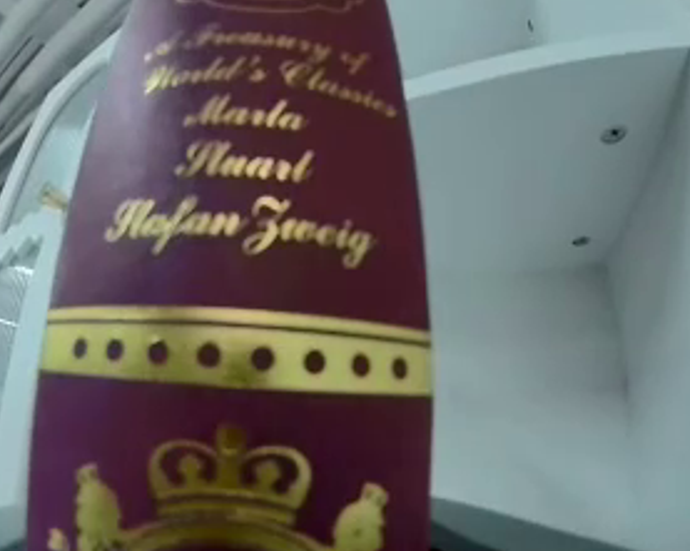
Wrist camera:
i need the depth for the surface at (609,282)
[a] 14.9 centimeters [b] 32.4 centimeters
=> b
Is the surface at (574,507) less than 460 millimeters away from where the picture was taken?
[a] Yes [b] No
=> a
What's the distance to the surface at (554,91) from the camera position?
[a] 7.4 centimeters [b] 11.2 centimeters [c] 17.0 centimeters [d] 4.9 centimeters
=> c
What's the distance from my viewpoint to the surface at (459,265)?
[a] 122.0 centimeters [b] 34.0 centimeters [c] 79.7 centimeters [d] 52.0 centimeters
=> b
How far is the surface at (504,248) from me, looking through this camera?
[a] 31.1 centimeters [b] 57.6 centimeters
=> a
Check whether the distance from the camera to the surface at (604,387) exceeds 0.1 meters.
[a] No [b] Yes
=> b
